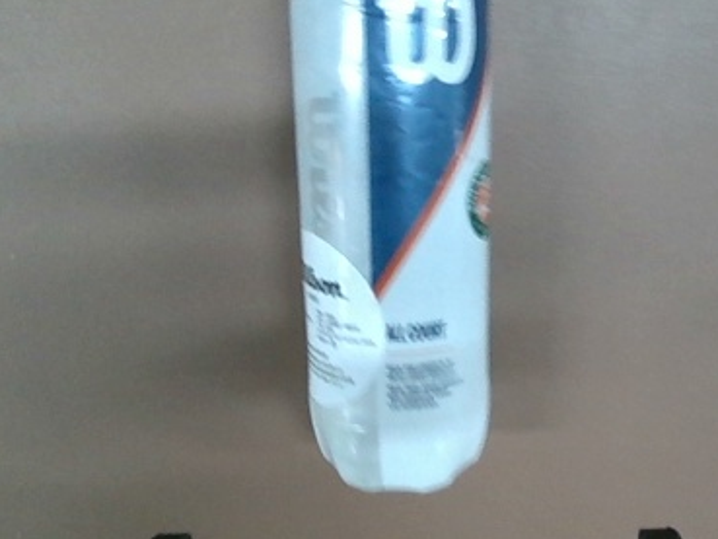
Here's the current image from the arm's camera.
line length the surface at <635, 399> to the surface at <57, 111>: 284 millimetres
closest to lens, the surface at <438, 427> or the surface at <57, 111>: the surface at <438, 427>
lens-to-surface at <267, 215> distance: 337 millimetres
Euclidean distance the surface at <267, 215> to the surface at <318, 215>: 71 millimetres
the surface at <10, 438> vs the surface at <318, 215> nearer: the surface at <318, 215>
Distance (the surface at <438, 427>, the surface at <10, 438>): 219 millimetres
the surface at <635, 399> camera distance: 338 millimetres
